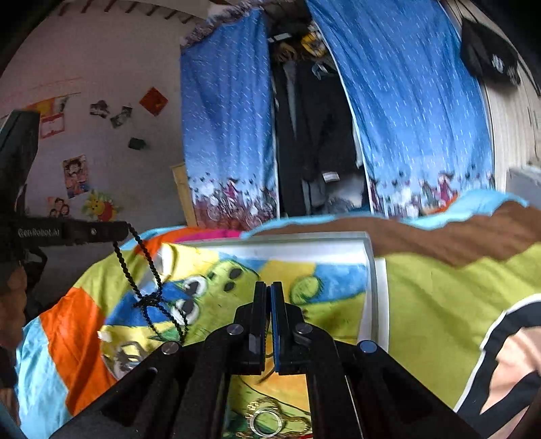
### Please verify whether the lens is less than 30 inches from the spot at pixel column 150, row 75.
(A) Yes
(B) No
(B) No

### Please verify whether the lens is less than 20 inches from the spot at pixel column 158, row 322.
(A) No
(B) Yes
(B) Yes

### Please verify whether the lens is less than 33 inches from the spot at pixel column 164, row 259.
(A) No
(B) Yes
(B) Yes

### Please verify whether the lens is less than 22 inches from the spot at pixel column 220, row 270.
(A) No
(B) Yes
(B) Yes

### Please verify whether the lens is less than 20 inches from the spot at pixel column 241, row 223.
(A) No
(B) Yes
(A) No

